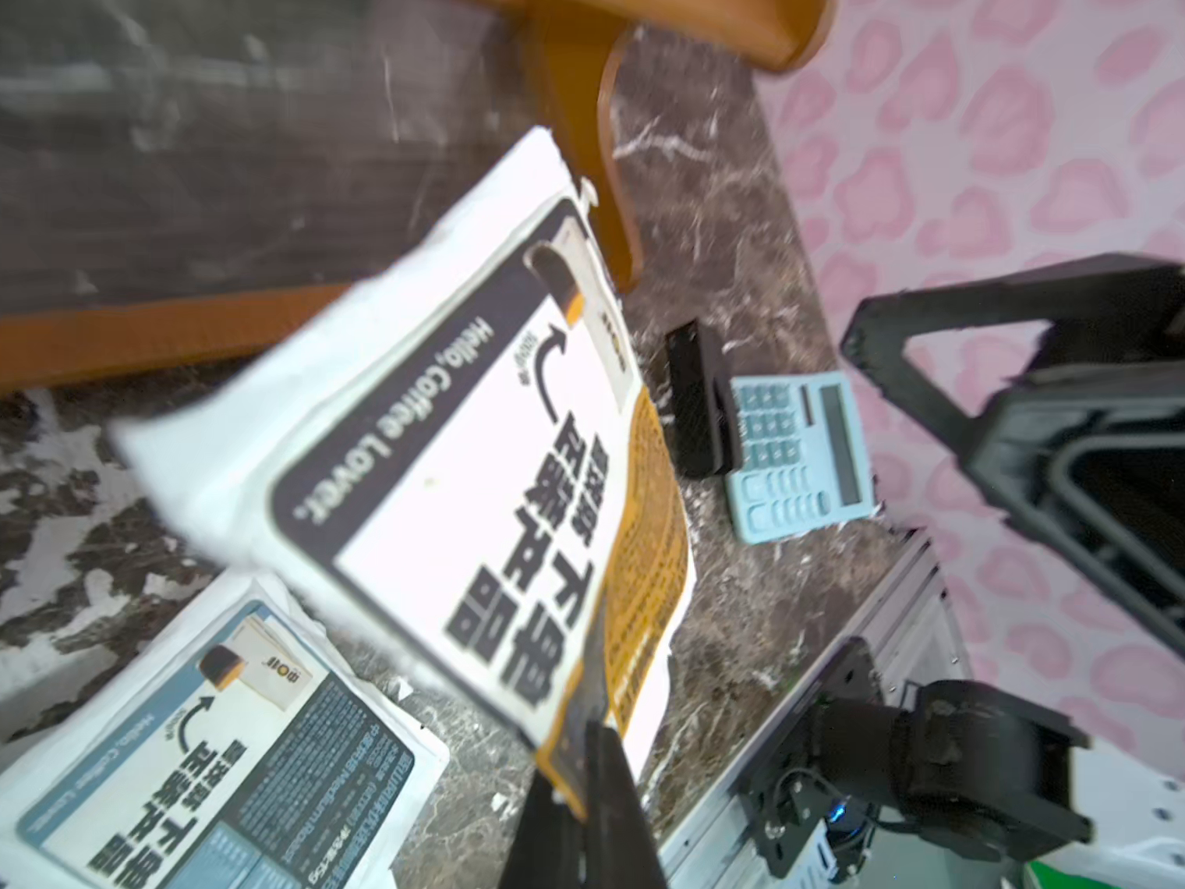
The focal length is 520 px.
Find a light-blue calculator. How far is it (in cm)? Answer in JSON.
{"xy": [800, 483], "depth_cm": 42.3}
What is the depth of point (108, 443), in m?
0.191
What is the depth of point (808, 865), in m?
0.382
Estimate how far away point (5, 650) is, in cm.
17.0
